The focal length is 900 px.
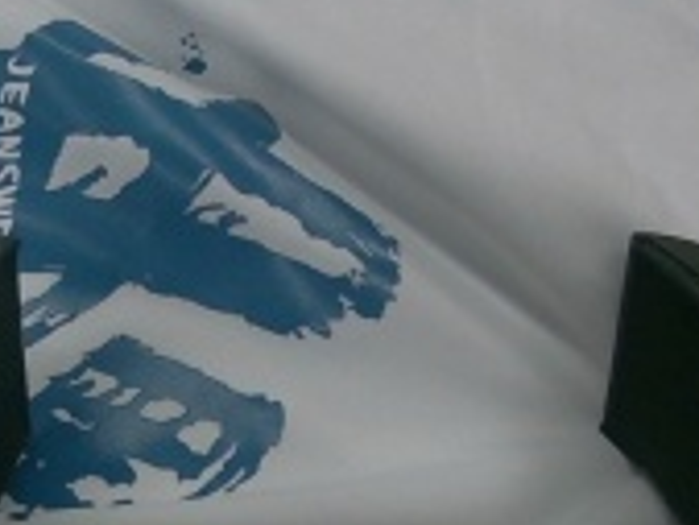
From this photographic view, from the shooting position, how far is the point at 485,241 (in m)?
0.112

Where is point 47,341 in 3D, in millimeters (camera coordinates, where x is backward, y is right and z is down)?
(-99, -34, 9)

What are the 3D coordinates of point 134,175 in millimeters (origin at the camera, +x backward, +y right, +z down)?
(-114, -28, -11)

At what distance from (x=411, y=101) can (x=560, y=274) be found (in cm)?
3.0

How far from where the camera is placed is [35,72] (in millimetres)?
124

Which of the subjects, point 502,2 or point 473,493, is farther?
point 502,2

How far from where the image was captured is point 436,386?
10.4 centimetres

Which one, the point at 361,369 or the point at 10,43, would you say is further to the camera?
the point at 10,43

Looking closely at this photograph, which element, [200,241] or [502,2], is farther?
[502,2]

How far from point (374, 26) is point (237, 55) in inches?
0.80

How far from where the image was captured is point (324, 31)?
0.128 metres

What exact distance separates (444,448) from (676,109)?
0.056 m

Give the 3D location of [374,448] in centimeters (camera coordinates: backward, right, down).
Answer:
(-9.9, 0.2, 2.0)

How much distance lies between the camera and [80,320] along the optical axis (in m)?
0.102

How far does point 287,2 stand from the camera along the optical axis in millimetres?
132

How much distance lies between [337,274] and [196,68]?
3.9cm

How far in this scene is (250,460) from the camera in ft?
0.317

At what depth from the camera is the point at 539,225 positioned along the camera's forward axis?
0.110 metres

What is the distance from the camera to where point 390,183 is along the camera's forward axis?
117 mm

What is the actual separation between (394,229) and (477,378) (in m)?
0.022
